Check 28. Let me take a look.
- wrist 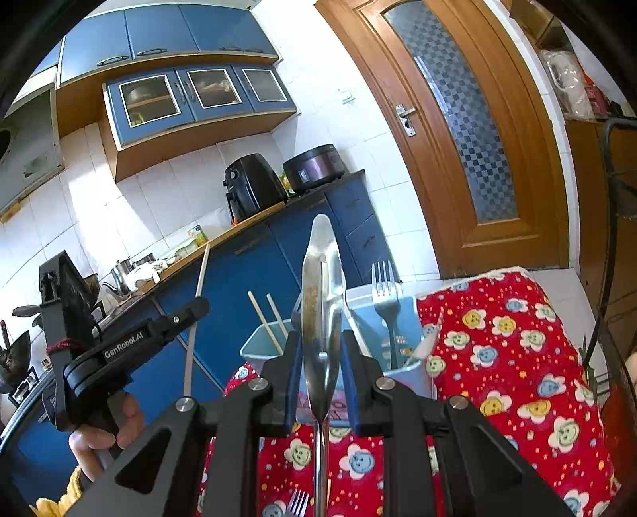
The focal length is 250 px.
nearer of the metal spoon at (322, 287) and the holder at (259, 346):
the metal spoon
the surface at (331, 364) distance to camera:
11.0 cm
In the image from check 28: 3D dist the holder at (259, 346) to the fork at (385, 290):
16.5 cm
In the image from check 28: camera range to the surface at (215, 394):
64.6 cm
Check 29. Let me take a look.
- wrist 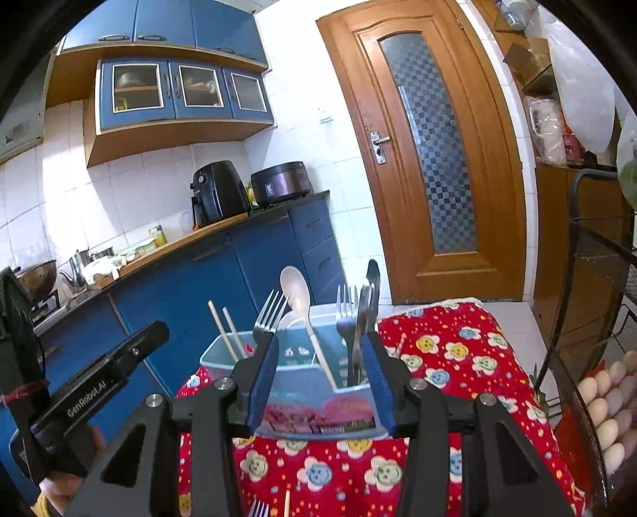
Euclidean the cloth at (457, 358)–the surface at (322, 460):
23.7 cm
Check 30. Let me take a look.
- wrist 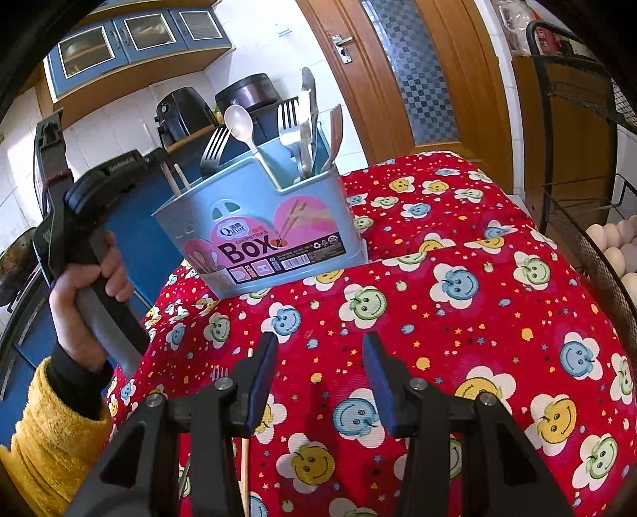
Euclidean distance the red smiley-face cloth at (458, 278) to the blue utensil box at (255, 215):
17.2 cm
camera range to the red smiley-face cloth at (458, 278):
16.6 cm
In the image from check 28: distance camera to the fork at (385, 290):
23.1 cm
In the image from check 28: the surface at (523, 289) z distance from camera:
28.8 cm
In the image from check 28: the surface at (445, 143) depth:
96.8 cm
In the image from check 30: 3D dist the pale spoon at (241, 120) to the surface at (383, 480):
32.4 cm
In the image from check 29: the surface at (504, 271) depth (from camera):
109.0 cm
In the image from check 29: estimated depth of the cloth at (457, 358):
30.6 cm
